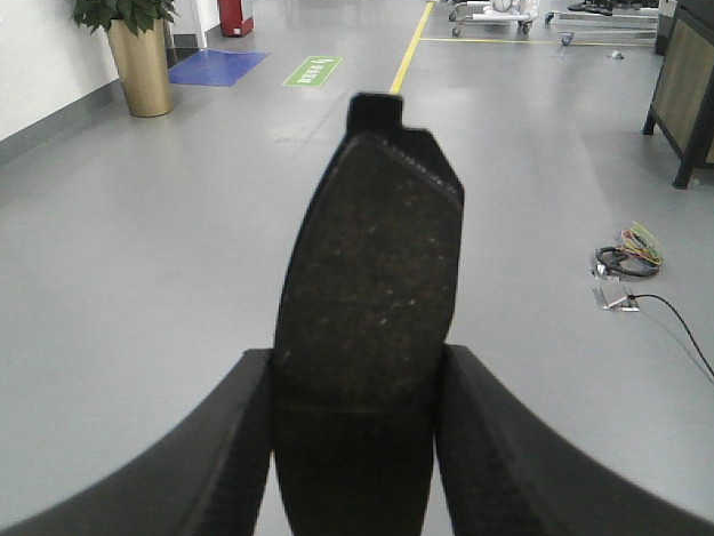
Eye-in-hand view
Of the spot at pixel (149, 178) and the spot at pixel (554, 320), the one sitting further away is the spot at pixel (149, 178).
Of the spot at pixel (222, 182) and the spot at pixel (538, 376), the one sitting further away is the spot at pixel (222, 182).
Of the spot at pixel (137, 138) and the spot at pixel (451, 476), the one sitting further away is the spot at pixel (137, 138).
Going straight from the spot at pixel (554, 320) to the spot at pixel (137, 138) covers 2.30m.
The spot at pixel (43, 349) has a depth from the camera of 1.63m.
